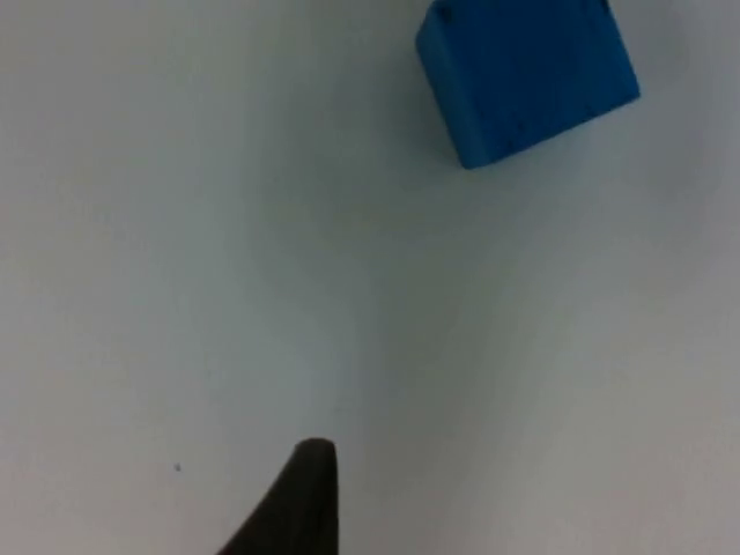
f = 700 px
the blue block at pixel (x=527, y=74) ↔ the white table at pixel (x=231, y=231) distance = 0.119 meters
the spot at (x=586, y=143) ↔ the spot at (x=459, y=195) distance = 0.051 meters
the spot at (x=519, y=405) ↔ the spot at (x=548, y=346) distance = 0.026 meters
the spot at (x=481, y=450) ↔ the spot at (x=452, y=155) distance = 0.114 meters
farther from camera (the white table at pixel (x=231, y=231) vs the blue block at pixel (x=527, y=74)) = the white table
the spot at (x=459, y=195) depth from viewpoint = 0.265 meters
